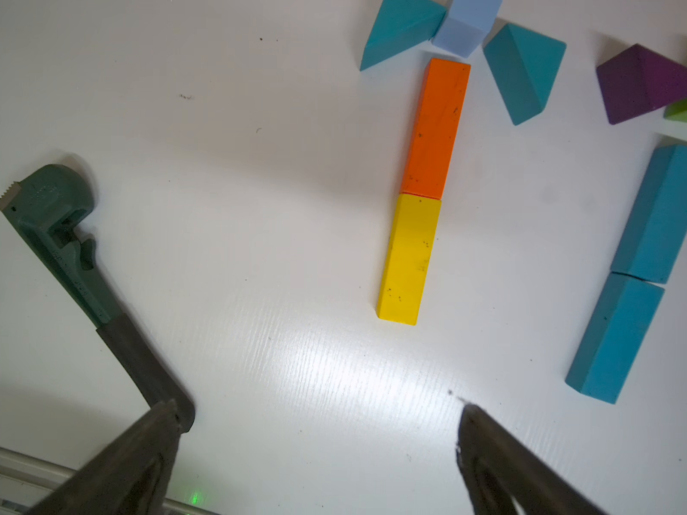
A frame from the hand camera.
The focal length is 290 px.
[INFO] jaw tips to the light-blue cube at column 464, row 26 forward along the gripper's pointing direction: 17 centimeters
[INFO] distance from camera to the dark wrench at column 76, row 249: 22 centimeters
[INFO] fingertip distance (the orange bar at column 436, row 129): 19 centimeters
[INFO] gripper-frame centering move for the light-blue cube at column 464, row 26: Right: 10 centimeters, up: 13 centimeters
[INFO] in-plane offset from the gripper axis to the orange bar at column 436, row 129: Right: 9 centimeters, up: 7 centimeters
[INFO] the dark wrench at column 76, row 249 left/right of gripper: Left
